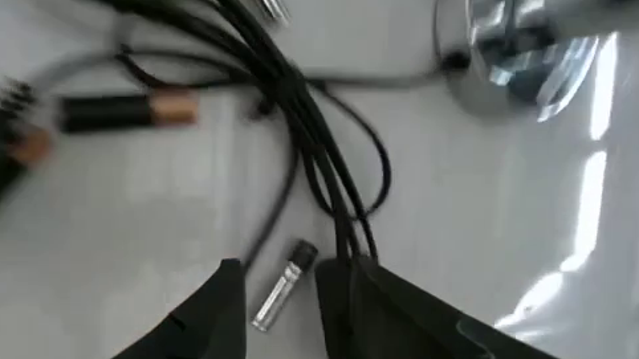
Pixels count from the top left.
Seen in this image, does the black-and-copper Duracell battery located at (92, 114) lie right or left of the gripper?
left

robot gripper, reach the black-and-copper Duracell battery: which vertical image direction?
up

